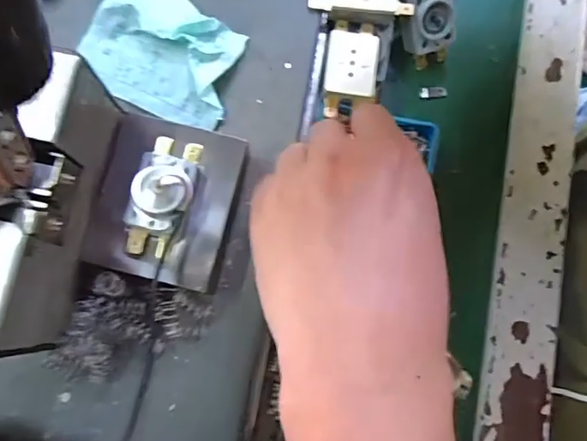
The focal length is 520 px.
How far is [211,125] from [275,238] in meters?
0.115

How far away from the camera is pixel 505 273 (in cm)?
31.8

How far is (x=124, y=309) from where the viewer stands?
26.2 centimetres

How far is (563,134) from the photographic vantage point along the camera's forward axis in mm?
335

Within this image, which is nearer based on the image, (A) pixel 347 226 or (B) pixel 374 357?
(B) pixel 374 357

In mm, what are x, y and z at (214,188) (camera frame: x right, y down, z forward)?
(-40, -16, 266)

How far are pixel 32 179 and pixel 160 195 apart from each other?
0.056 metres

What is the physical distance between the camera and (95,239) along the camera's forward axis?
0.257 metres

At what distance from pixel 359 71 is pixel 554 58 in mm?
140

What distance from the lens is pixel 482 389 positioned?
0.306 meters

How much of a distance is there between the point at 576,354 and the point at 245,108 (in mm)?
248

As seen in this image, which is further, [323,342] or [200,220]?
[200,220]

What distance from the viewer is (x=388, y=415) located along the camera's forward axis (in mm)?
160

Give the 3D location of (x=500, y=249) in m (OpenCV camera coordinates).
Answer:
(0.124, 0.017, 0.321)

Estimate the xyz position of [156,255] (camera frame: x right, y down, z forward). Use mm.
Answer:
(-68, 17, 257)

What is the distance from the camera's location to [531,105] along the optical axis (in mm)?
337

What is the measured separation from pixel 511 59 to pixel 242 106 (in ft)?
0.600

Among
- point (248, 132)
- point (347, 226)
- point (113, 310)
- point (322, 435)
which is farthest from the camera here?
point (248, 132)

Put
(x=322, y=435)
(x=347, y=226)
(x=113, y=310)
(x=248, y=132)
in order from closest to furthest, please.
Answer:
(x=322, y=435) → (x=347, y=226) → (x=113, y=310) → (x=248, y=132)

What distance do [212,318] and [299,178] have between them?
0.332ft

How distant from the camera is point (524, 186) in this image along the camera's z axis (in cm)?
33.0

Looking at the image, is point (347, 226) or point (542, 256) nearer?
point (347, 226)

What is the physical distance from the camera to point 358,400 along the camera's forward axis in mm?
161
